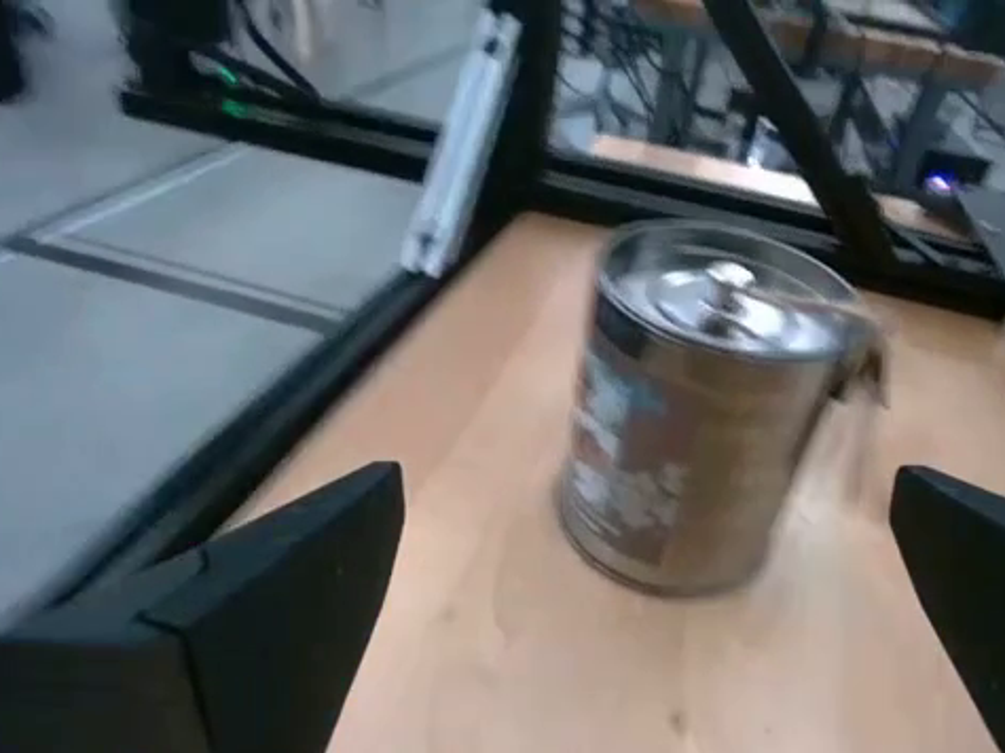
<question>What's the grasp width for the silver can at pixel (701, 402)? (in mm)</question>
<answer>66 mm</answer>
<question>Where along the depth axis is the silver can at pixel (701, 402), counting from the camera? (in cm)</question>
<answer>17.1 cm</answer>
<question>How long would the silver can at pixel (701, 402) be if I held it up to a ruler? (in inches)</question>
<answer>4.4 in</answer>
